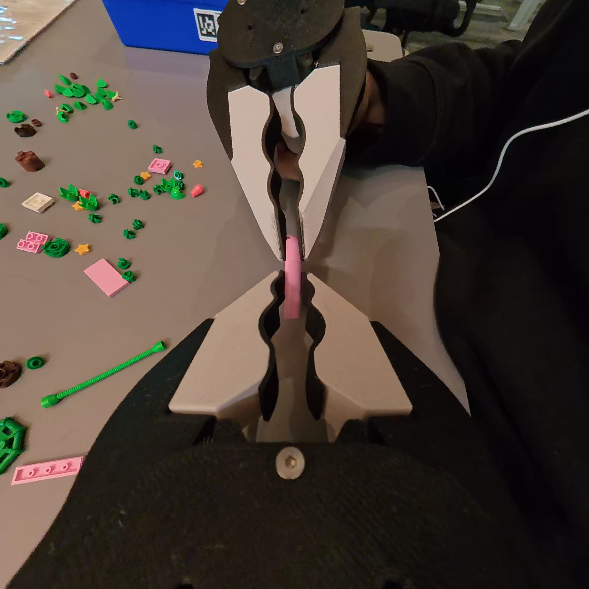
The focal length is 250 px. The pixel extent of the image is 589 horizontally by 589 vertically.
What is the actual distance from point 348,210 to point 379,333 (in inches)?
6.98

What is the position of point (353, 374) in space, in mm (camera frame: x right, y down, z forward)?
(17, 24, 73)

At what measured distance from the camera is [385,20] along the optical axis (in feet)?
4.48

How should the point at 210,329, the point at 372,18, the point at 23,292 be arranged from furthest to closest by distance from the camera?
the point at 372,18 > the point at 23,292 > the point at 210,329

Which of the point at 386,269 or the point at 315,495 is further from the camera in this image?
the point at 386,269

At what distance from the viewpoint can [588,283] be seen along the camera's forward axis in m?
0.13

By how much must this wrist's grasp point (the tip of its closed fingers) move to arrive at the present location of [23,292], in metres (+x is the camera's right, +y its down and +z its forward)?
(-0.193, 0.013, 0.024)

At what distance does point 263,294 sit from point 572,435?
6.44 inches

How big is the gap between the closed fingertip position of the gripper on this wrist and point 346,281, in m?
0.06

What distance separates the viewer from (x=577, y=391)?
122 millimetres

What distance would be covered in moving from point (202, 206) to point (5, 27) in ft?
1.52

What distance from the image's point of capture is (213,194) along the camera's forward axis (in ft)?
0.77

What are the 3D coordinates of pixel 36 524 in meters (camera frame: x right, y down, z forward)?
(-0.127, 0.113, 0.122)

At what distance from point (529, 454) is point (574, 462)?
18mm

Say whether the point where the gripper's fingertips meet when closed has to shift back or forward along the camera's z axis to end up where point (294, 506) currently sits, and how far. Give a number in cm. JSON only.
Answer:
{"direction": "back", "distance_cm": 10.8}

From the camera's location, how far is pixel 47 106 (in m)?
0.28

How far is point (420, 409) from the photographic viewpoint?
0.06 meters

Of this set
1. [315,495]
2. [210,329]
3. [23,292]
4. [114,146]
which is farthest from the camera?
[114,146]

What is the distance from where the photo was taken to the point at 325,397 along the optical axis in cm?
7.0

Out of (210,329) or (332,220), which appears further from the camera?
(332,220)

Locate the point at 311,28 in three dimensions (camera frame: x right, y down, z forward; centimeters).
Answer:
(0.9, -14.1, 13.0)

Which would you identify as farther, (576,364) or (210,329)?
(576,364)

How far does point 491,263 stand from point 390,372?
0.16 meters

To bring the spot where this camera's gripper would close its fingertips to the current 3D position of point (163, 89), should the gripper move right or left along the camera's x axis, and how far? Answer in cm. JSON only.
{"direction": "left", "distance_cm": 16.4}

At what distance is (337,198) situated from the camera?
242mm

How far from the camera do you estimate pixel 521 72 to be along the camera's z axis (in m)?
0.20

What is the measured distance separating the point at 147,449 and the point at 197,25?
0.49 meters
